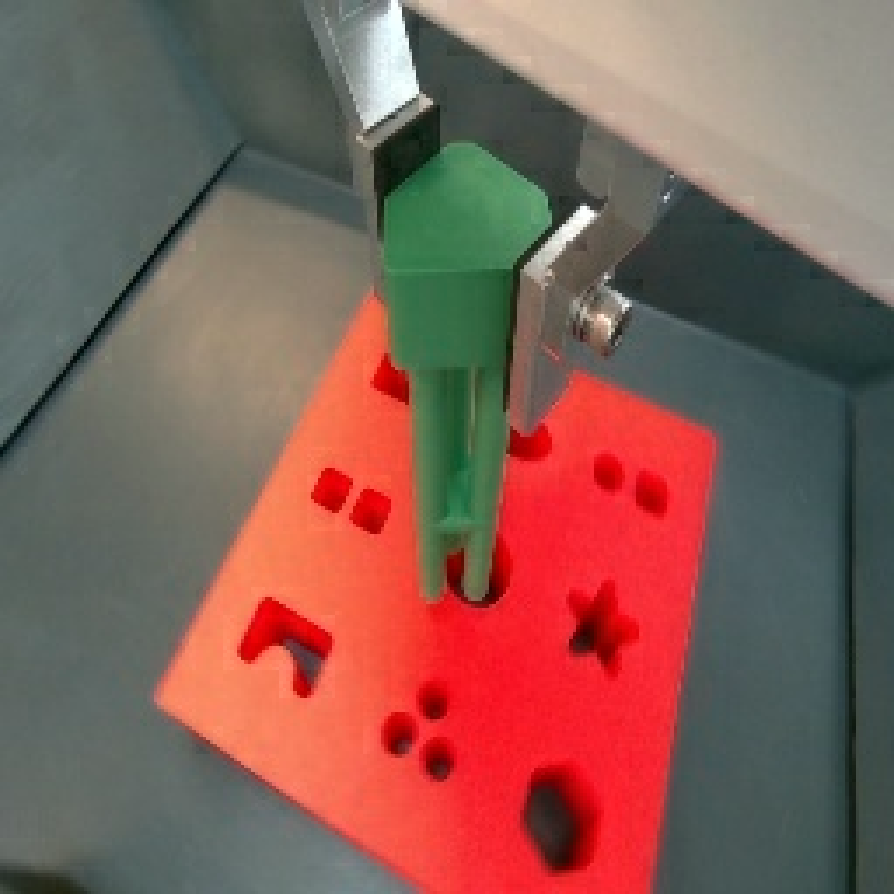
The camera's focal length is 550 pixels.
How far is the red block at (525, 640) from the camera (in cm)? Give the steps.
Actual size ≈ 22.6 cm
Edges: (254, 516), (676, 710)
Size in pixels = sqrt((676 - 254)^2 + (710 - 516)^2) = 464 px
Depth = focal length * actual size / size in pixels = 550 * 22.6 / 464 = 26.8 cm
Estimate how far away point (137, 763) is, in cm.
28.9
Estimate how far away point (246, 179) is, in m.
0.487
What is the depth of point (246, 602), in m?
0.276
